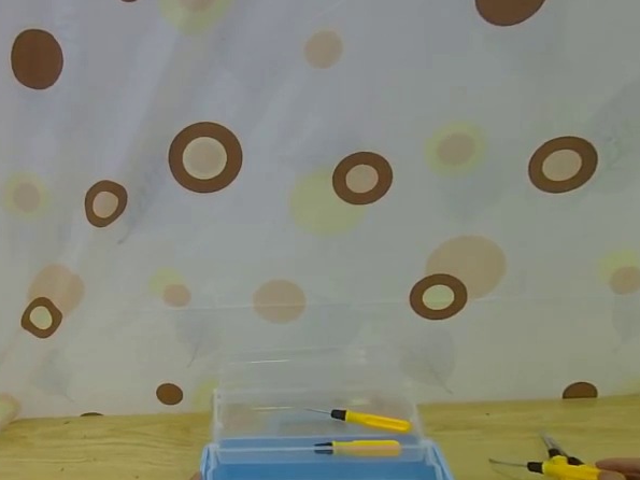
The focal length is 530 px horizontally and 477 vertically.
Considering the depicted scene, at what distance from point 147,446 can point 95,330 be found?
0.21 m

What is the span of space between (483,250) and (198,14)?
1.613 feet

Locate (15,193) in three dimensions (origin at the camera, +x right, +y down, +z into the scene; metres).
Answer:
(-0.396, -0.073, 0.641)

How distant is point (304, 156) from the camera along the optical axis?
2.381ft

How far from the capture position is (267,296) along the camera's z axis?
2.538ft

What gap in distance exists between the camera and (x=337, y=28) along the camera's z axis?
682mm

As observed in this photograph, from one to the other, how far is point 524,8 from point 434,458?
0.56 m

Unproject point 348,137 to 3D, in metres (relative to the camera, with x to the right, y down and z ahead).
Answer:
(0.031, -0.141, 0.722)

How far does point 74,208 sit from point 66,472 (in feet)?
1.35

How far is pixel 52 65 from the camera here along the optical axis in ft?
2.02

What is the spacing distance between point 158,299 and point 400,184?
0.37 meters

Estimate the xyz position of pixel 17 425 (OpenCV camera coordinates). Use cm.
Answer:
(-49.2, 33.9, 76.9)

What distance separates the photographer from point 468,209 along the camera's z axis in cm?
76.1

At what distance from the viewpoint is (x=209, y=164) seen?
2.345ft

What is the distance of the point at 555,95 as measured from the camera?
0.73 meters

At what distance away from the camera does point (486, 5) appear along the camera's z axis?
0.70 meters

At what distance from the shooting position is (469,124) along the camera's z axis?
0.73 meters
